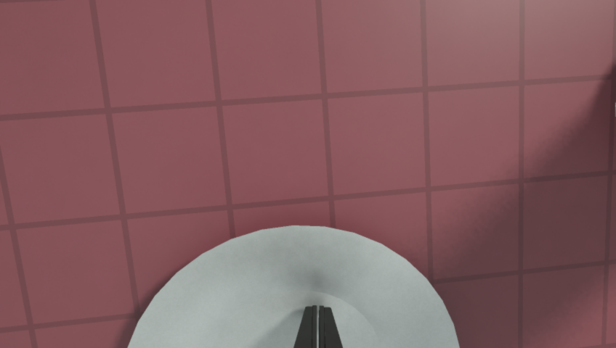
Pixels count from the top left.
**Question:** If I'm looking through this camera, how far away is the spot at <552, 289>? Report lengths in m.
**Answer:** 0.18 metres

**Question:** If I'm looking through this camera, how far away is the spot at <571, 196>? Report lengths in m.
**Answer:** 0.17 metres

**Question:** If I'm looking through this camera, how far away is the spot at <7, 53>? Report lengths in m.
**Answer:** 0.14 metres

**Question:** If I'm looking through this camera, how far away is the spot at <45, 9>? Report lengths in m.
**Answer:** 0.14 metres

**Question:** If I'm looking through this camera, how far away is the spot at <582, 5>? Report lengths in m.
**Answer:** 0.16 metres

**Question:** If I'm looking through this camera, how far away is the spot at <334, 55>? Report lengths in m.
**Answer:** 0.16 metres

